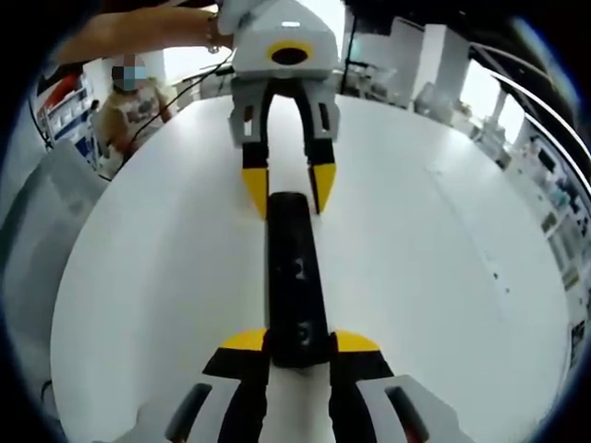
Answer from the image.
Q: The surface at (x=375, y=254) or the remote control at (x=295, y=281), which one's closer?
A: remote control at (x=295, y=281)
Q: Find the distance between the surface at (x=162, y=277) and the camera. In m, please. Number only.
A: 0.146
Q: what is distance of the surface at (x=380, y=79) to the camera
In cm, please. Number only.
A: 144.0
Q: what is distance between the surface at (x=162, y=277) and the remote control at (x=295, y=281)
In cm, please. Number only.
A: 12.4
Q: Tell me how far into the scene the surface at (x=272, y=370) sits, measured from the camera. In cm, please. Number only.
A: 11.2
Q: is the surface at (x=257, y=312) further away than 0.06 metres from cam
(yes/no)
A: yes
